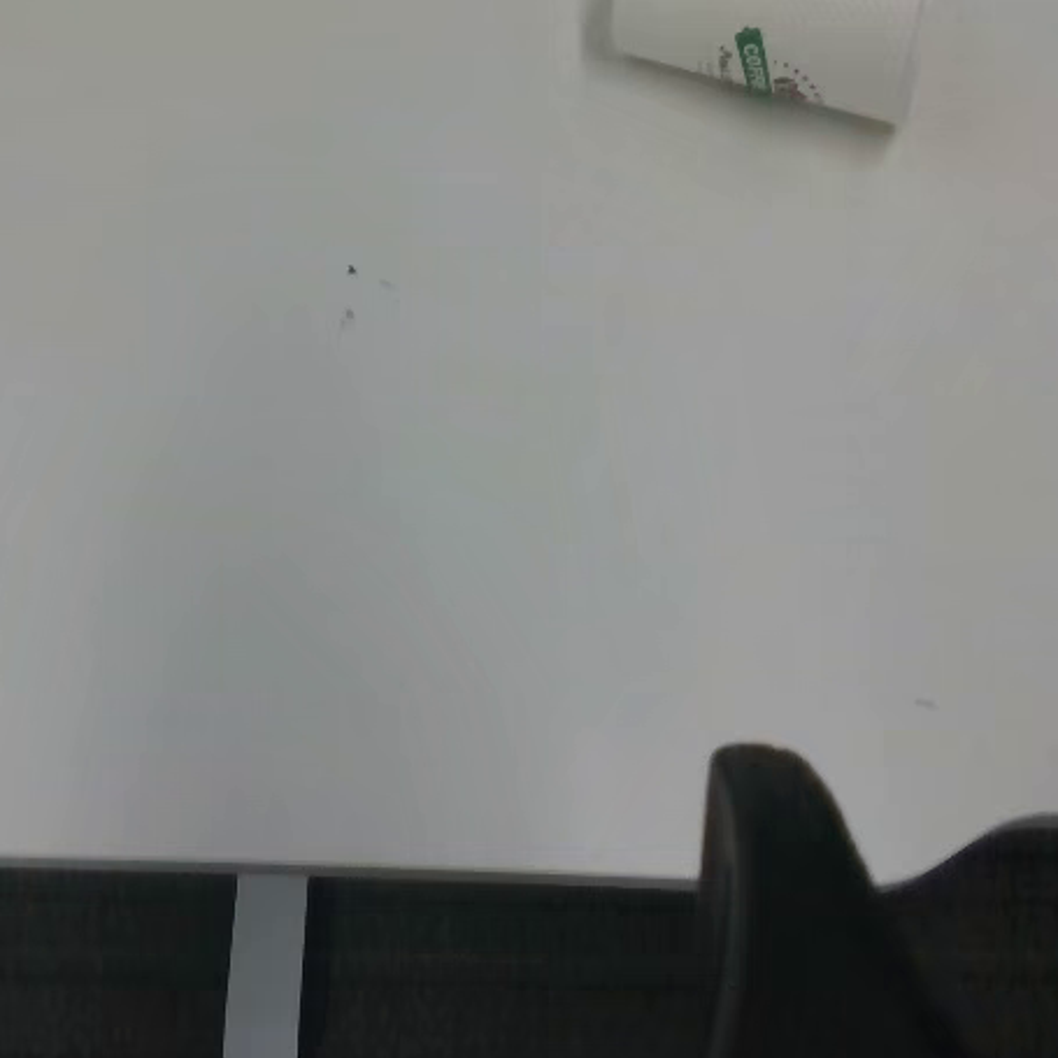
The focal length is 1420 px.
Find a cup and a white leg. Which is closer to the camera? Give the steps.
Cup: at (768, 29), depth ≈ 55.7 cm
White leg: at (268, 973), depth ≈ 132.3 cm
Compare the depths: 55.7 < 132.3
Closer to the camera: cup
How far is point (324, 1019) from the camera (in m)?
1.332
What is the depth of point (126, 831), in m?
0.488
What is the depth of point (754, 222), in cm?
59.3
